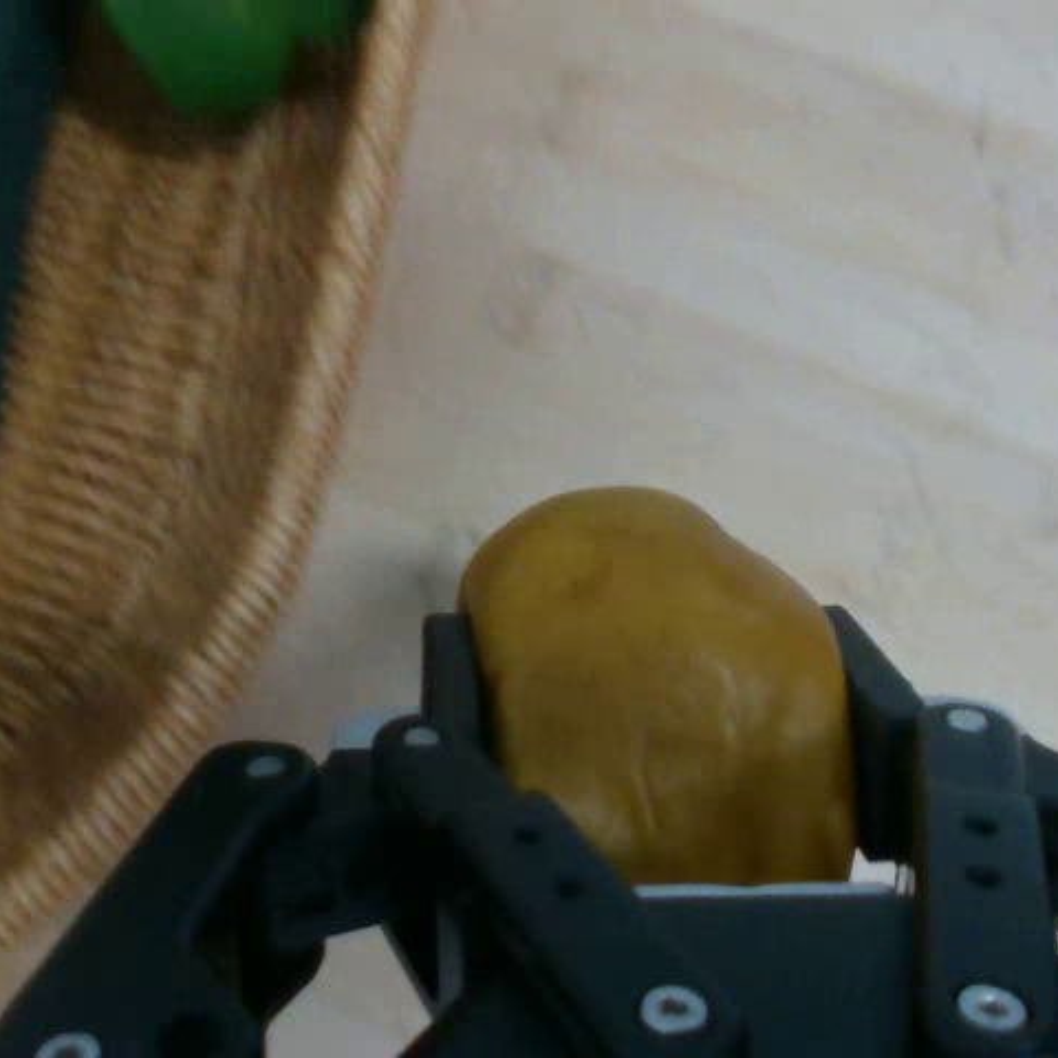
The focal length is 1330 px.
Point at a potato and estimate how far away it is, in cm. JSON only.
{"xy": [660, 673], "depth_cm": 16.4}
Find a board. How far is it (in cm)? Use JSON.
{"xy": [814, 263], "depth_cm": 31.9}
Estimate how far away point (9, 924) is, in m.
0.231
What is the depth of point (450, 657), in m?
0.180
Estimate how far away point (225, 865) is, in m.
0.125
